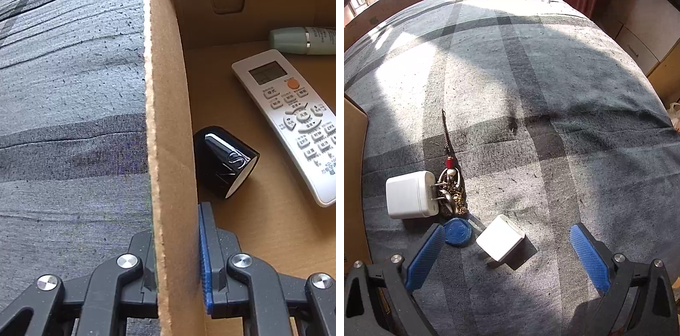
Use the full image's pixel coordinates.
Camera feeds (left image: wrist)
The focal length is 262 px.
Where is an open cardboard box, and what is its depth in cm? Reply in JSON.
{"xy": [162, 105], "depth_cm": 9.4}
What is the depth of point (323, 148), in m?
0.153
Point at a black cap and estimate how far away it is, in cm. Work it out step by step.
Location: (224, 162)
Edge pixels: (201, 184), (234, 136)
Span in pixels = sqrt((234 - 201)^2 + (184 - 136)^2) = 58 px
Actual span ≈ 3.7 cm
Depth = focal length * actual span / span in pixels = 262 * 3.7 / 58 = 16.7 cm
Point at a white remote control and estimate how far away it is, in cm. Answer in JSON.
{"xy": [300, 122], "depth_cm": 16.8}
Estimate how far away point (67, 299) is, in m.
0.064
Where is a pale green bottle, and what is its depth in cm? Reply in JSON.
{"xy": [313, 41], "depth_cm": 19.5}
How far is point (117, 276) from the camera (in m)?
0.072
